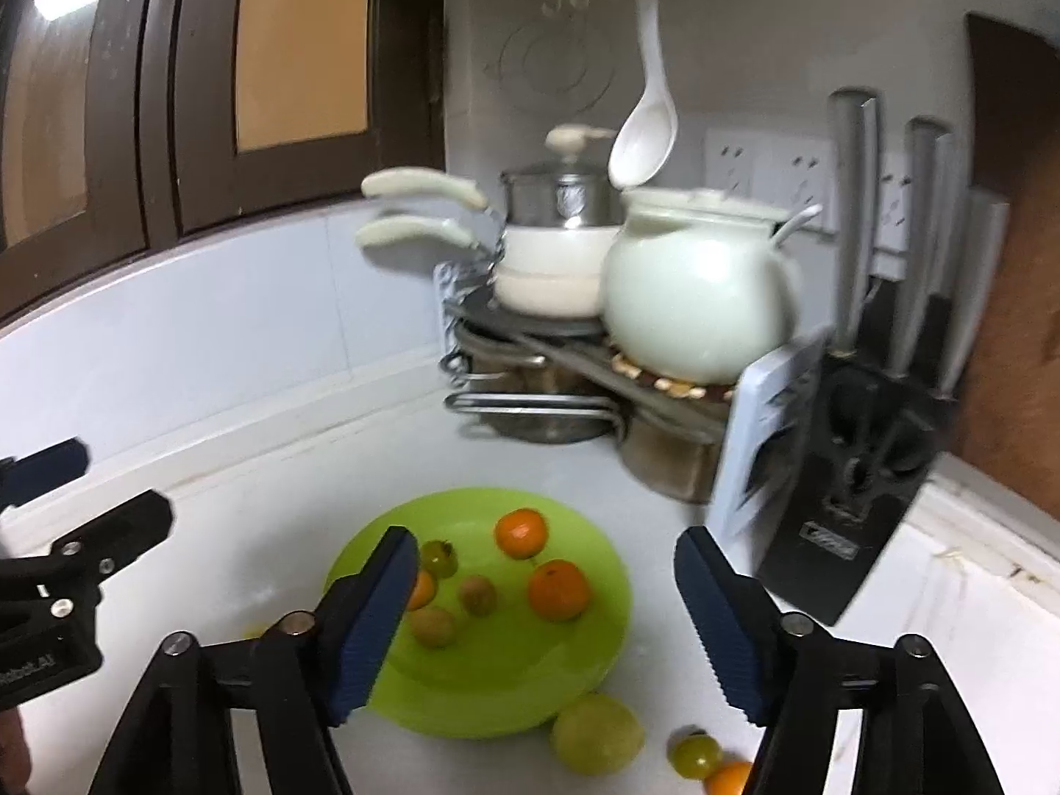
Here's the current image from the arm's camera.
- Let's figure out how wide the orange seen at (558, 588) is. Give it in millimeters. Tell me briefly.
- Around 40 millimeters, I'd say.
- Work out how far the green plate is from the camera's viewpoint. Give it in millimeters. Tell me briefly.
- That's 250 millimeters.
- depth of the orange seen at (558, 588)
Give it in millimeters. Tell me briefly.
- Looks like 275 millimeters.
- Tell me how far it is between the green plate seen at (509, 671) and the orange seen at (558, 588). Give it in millimeters. Tell me briefly.
- About 63 millimeters.
